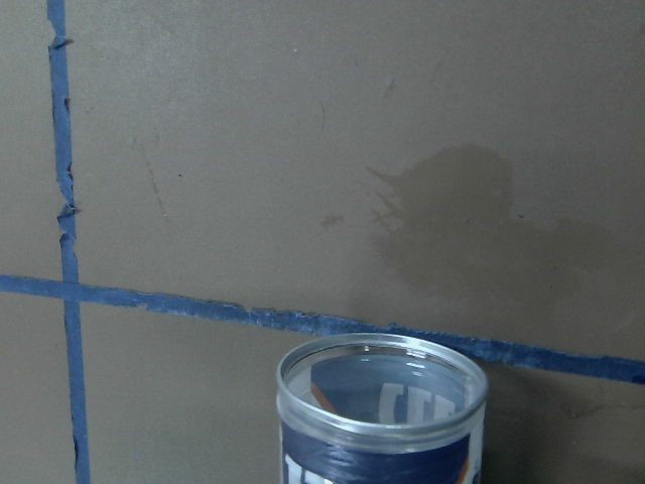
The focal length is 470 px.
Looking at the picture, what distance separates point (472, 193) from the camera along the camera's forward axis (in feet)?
0.626

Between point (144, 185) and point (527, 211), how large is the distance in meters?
0.174

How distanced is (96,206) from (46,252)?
1.68 inches

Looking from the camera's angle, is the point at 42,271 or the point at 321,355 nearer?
the point at 321,355

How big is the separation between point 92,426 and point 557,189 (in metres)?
0.266

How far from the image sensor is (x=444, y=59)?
0.608ft

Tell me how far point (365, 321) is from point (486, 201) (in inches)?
2.89

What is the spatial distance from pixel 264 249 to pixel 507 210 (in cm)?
10.7

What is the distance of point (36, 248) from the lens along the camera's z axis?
0.828 feet

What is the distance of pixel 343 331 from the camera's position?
0.704 ft

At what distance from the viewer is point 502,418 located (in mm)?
203

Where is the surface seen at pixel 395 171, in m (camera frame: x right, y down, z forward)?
(0.031, -0.031, 0.197)

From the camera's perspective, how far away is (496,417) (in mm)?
203

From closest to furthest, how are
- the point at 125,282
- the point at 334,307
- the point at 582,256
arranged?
the point at 582,256 → the point at 334,307 → the point at 125,282

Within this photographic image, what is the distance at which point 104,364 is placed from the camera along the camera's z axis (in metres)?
0.253

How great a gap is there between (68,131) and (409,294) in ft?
0.610

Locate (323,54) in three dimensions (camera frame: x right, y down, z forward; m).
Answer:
(0.000, -0.080, 0.197)

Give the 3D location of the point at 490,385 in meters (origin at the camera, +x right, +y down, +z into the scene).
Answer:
(0.072, 0.060, 0.201)

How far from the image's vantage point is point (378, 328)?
210 mm

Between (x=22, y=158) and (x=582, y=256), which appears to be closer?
(x=582, y=256)

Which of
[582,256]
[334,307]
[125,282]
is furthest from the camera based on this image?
[125,282]

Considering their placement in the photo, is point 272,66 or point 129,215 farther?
point 129,215

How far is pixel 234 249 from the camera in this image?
22.2 centimetres
